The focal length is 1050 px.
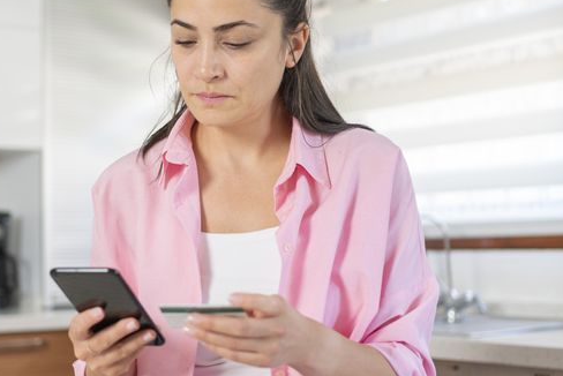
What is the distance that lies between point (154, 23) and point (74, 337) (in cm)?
270

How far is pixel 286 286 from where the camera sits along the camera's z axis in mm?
1575

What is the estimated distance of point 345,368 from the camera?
138cm

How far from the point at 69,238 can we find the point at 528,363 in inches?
72.9

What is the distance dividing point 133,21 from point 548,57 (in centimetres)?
163

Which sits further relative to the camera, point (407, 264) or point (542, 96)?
point (542, 96)

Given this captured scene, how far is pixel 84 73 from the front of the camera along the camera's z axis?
12.2 ft

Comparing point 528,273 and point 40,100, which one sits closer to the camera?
point 528,273

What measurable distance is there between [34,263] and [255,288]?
2055mm

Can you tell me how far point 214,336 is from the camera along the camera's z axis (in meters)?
1.15

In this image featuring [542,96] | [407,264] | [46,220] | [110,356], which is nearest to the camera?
[110,356]

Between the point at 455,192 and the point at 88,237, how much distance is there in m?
1.30

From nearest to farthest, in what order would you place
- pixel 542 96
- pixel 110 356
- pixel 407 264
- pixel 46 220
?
pixel 110 356
pixel 407 264
pixel 542 96
pixel 46 220

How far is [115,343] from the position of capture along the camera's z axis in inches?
53.3

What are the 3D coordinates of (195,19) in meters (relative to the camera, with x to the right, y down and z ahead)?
(-0.13, -0.26, 1.61)

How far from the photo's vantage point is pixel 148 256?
1.66m

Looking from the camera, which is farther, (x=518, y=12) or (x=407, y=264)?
(x=518, y=12)

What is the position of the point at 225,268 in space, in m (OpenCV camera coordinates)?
(-0.09, 0.13, 1.67)

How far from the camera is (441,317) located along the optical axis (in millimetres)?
2914

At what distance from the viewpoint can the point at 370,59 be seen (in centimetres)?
334

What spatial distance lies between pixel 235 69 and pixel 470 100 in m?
1.56

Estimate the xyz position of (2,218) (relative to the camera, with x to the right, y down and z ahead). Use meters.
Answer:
(-0.92, 0.10, 3.44)

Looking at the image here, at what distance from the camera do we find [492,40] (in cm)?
299
